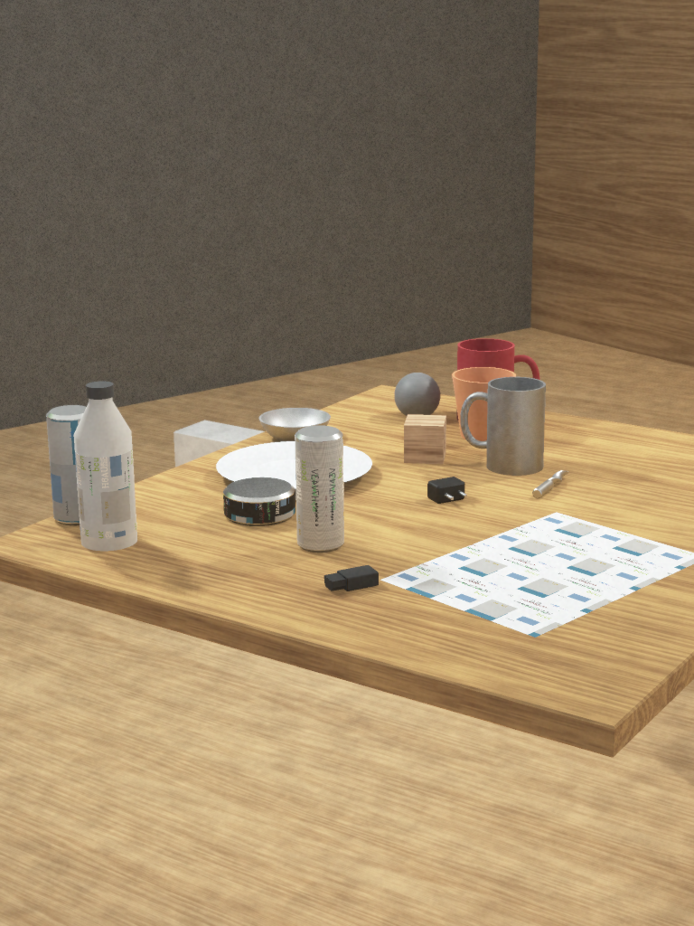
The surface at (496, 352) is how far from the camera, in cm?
212cm
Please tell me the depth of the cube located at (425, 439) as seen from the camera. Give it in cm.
197cm
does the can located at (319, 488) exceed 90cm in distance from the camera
yep
